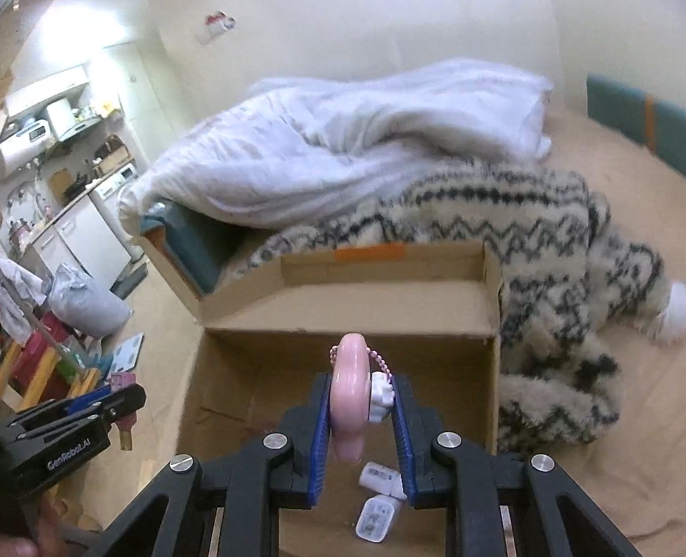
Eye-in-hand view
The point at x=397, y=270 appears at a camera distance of 0.40 metres.
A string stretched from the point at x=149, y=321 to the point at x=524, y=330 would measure 1.84 metres.
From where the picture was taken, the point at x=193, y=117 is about 2.97 metres away.
